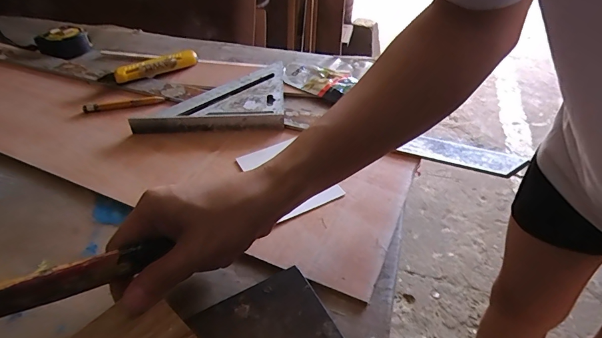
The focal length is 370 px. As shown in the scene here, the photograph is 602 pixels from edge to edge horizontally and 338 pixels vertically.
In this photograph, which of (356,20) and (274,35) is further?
(356,20)

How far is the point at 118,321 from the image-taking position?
0.813 ft

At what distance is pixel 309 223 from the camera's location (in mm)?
346

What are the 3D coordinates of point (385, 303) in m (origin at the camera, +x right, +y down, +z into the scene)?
(0.067, 0.106, 0.293)

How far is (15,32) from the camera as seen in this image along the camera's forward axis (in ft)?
2.254

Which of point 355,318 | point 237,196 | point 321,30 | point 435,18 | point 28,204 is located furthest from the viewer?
point 321,30

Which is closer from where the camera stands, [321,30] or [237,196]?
[237,196]

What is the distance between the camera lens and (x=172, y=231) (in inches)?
10.25

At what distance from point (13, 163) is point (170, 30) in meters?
1.569

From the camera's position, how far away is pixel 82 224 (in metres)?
0.354

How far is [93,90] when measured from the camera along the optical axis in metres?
0.531

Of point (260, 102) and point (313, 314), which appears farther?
point (260, 102)

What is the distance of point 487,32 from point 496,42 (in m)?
0.013

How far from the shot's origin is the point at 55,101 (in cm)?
51.2

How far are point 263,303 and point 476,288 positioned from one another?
3.527 feet

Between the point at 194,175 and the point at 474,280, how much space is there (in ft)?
3.508

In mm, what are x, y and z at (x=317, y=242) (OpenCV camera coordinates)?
(14, 65, 331)

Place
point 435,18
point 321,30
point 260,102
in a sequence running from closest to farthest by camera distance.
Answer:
point 435,18
point 260,102
point 321,30

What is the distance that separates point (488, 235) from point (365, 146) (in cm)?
120.8

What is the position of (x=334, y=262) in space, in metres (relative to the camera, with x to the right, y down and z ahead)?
(0.028, 0.079, 0.316)

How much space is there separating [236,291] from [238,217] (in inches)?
3.21

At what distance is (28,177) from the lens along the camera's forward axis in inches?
15.73

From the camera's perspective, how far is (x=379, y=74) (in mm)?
330
